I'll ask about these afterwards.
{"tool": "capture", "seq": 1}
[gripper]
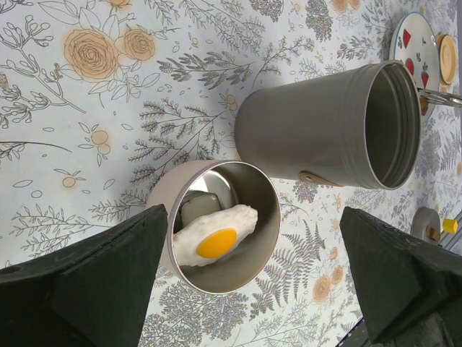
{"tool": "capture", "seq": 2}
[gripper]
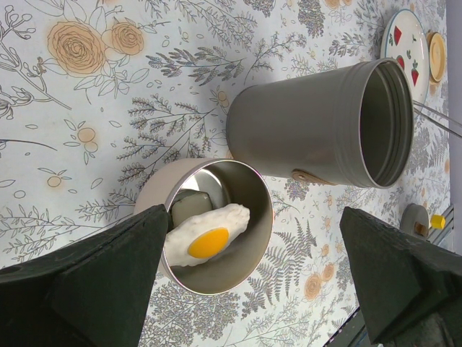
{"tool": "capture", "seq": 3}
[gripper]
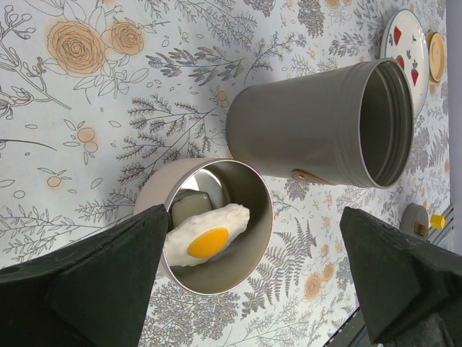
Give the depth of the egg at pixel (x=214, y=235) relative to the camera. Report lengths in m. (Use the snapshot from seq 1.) Depth: 0.272 meters.
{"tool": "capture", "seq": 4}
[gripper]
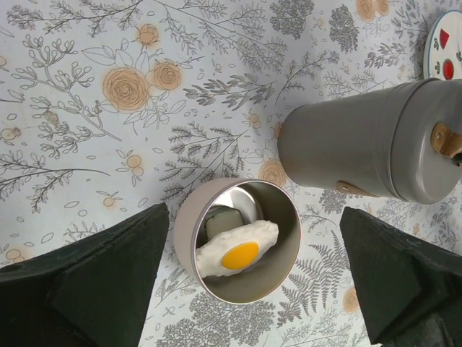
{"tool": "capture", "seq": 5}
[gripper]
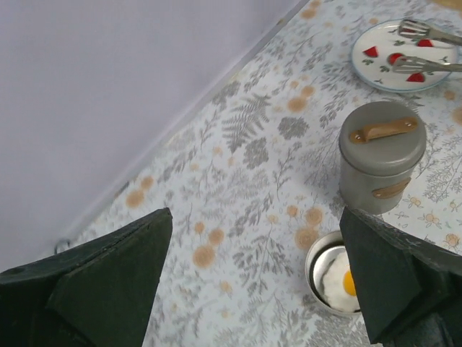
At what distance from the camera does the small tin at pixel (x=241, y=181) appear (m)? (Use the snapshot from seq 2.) The depth is 0.304 meters.
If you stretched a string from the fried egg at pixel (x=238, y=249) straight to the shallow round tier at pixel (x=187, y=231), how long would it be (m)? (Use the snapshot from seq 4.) Somewhere around 0.053 meters.
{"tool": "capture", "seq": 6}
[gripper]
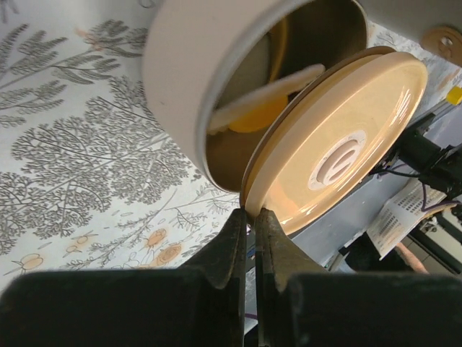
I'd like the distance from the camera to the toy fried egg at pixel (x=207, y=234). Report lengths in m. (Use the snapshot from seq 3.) It's 0.268 meters away.
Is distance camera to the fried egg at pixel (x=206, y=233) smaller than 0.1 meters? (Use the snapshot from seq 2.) No
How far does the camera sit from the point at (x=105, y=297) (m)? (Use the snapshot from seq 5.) Close to 0.091 meters.
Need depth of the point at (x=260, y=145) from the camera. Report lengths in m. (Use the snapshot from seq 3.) 0.302 meters, roughly.
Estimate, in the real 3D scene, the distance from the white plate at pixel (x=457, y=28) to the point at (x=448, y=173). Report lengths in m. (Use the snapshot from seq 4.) The distance is about 0.453 meters.
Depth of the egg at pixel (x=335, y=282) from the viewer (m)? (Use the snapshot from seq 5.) 0.414 meters, roughly.
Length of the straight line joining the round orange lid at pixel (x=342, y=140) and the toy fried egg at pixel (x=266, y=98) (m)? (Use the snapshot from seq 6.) Approximately 0.043 meters.
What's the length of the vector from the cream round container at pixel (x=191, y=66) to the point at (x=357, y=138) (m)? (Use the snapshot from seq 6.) I get 0.090 meters.
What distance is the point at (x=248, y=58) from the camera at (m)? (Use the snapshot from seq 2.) Around 0.349 meters.
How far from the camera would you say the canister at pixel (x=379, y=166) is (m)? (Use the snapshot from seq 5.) Around 0.365 meters.
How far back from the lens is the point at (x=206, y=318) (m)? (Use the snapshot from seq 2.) 0.337 meters.
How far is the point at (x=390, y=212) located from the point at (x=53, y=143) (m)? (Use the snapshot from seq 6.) Around 1.001 meters, point to point.
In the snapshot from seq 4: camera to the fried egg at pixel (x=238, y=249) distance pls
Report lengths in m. 0.292 meters.
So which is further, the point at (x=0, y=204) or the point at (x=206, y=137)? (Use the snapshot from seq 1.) The point at (x=206, y=137).
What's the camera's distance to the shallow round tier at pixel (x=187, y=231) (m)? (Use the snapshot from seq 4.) That's 0.272 meters.
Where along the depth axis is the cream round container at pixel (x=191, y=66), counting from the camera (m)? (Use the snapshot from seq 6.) Close to 0.128 meters.
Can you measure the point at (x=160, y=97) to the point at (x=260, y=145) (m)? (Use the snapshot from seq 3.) approx 0.103 meters
